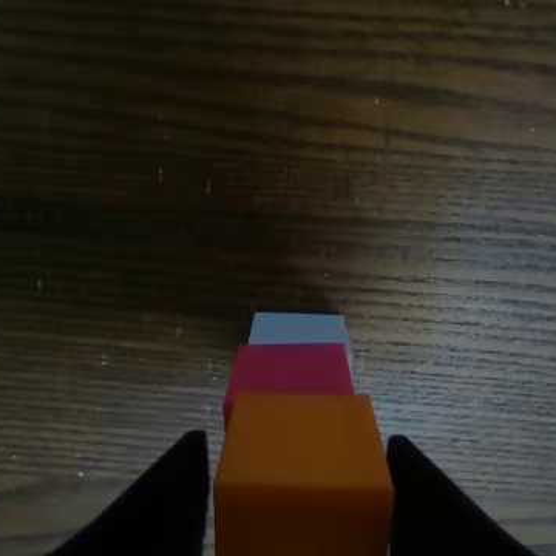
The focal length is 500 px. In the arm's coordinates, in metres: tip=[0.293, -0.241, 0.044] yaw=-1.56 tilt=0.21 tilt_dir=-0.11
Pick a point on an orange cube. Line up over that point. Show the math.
Orange cube: pixel (305, 493)
Going straight down, the gripper lands at: (290, 352)
Error right in the picture ≈ 0.002 m
Error up in the picture ≈ 0.013 m (as if seen from straight overhead; perspective puts the point's pixel below the landing spot)
Picture right, in the arm's axes = (cos(yaw), sin(yaw)) = (cos(-1.56), sin(-1.56)) = (0.011, -1.000)
Picture up, in the arm's axes = (-sin(yaw), cos(yaw)) = (1.000, 0.011)
Move = error right * picture right + error up * picture up = 0.002 * (0.011, -1.000) + 0.013 * (1.000, 0.011) = (0.013, -0.002) m
Target = tip + move = (0.293, -0.241) + (0.013, -0.002) = (0.306, -0.243) m
Length of the move = sqrt(0.013^2 + (-0.002)^2) = 0.013 m
Lined up to begin with (within 0.02 m)? 0.013 < 0.02, so yes
